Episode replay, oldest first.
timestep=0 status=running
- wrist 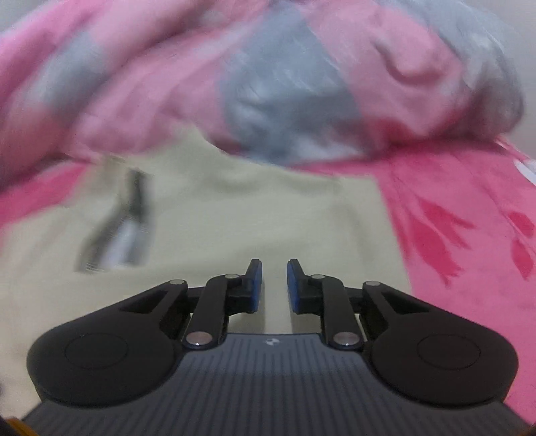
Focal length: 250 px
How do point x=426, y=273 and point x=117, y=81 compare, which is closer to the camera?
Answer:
Point x=426, y=273.
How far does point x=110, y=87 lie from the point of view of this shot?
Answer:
Roughly 32.7 centimeters.
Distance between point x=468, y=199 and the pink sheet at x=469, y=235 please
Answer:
Roughly 6.6 centimeters.
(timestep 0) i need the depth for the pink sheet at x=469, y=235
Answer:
Roughly 20.1 centimeters.
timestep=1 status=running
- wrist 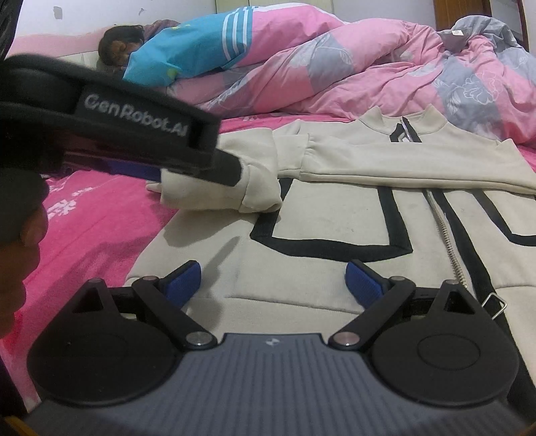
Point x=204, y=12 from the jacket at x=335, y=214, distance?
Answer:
Roughly 236.5 centimeters.
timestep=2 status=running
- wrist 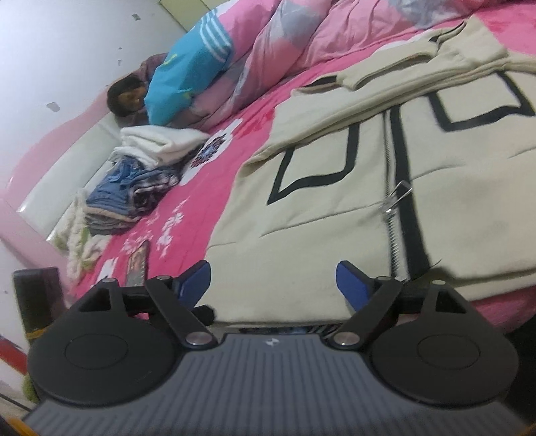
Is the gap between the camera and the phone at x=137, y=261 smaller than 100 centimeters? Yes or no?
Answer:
Yes.
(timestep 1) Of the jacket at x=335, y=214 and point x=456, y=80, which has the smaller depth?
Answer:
The jacket at x=335, y=214.
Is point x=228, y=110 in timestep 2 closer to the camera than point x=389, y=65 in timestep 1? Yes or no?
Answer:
No.
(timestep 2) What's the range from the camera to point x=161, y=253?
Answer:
Roughly 40.1 centimeters.
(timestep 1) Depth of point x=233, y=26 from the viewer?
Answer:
Roughly 51.4 centimeters.
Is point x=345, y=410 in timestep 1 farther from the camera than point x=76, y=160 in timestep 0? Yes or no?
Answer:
No.
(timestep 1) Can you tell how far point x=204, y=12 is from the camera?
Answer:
Roughly 165.7 centimeters.
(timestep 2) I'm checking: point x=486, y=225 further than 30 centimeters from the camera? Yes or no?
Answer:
No.
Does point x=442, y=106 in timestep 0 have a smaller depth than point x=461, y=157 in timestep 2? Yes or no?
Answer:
No.
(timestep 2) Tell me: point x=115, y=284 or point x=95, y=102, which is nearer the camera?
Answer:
Point x=115, y=284.
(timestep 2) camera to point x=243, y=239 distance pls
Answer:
Roughly 26.3 centimeters.
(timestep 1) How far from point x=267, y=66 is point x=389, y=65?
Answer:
Roughly 35.1 centimeters.
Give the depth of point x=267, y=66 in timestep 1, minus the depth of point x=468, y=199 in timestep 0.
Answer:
32.4 centimeters.
